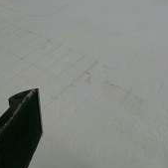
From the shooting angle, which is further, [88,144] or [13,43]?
[13,43]

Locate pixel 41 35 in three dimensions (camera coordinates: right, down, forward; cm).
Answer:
(-5.8, -6.6, 30.2)

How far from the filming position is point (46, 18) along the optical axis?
338mm

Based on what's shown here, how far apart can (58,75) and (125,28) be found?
0.422ft

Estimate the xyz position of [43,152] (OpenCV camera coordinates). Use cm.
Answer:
(-3.2, 5.4, 17.1)

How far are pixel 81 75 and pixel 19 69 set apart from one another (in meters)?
0.07

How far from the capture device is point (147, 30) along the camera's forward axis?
0.979ft

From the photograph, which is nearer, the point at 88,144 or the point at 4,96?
the point at 88,144

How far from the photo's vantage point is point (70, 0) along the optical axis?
0.38 meters

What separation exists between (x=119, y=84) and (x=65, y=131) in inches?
3.03

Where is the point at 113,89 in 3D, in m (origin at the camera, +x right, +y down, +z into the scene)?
(0.030, 0.006, 0.217)

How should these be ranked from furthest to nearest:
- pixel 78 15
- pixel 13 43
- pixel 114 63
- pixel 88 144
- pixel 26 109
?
pixel 78 15
pixel 13 43
pixel 114 63
pixel 88 144
pixel 26 109

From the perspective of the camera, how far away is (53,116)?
19.7 cm

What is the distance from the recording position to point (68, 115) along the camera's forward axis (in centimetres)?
19.7

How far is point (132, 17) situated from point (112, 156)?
23.2 centimetres

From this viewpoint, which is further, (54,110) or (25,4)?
(25,4)

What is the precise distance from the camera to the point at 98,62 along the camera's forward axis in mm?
251

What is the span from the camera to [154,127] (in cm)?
18.2

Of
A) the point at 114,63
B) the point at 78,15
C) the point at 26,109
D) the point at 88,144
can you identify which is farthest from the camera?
the point at 78,15

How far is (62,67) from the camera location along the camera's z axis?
0.25 meters

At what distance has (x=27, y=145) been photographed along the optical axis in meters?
0.09

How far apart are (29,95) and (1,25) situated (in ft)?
0.89

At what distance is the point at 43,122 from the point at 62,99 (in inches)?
1.21
